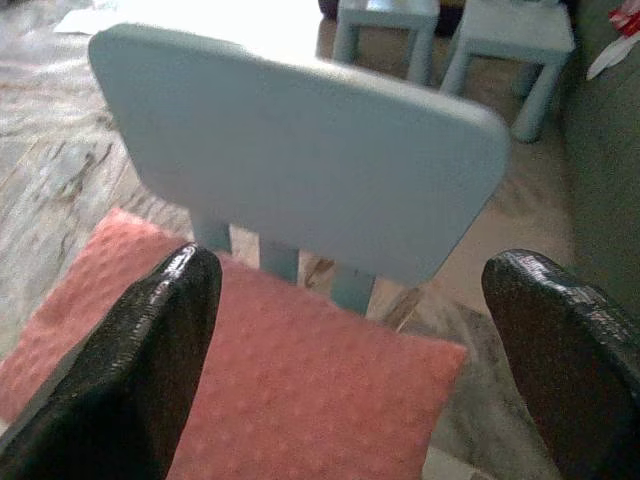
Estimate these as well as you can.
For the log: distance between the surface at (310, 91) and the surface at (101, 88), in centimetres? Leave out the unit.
21.6

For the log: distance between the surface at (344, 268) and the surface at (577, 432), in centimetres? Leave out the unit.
36.1

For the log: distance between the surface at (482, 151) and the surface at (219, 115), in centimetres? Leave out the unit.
21.7

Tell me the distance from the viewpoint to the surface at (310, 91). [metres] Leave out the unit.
0.307

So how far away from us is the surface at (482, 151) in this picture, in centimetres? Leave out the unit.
28.8

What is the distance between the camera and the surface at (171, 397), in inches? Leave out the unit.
2.9

